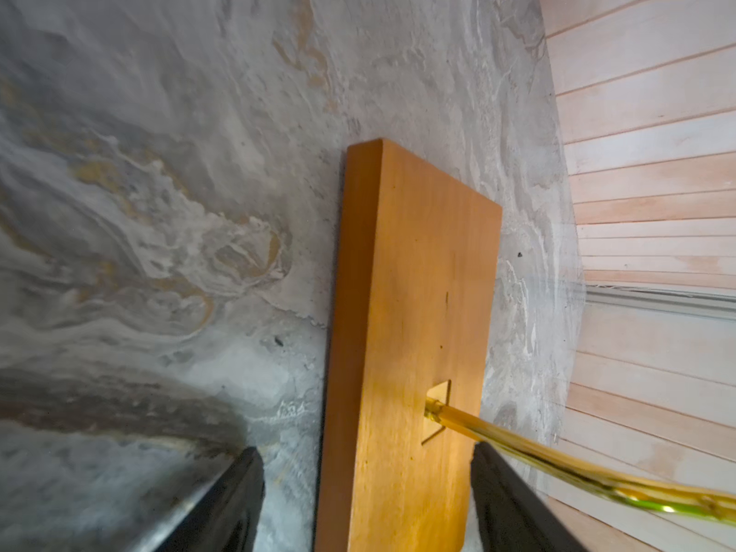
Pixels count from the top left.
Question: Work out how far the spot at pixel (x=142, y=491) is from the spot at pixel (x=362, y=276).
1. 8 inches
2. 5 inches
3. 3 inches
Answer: 3

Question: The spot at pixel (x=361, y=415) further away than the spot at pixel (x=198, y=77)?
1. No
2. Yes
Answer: 2

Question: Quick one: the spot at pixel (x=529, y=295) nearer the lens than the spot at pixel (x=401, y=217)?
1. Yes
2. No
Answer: 2

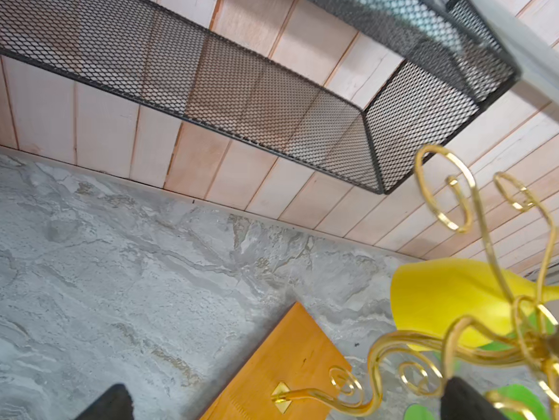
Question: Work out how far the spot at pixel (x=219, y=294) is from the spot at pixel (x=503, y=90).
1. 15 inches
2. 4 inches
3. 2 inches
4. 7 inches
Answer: 1

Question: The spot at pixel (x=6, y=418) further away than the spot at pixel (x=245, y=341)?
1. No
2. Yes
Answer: 1

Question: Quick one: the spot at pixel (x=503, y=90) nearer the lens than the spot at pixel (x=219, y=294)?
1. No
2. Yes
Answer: 2

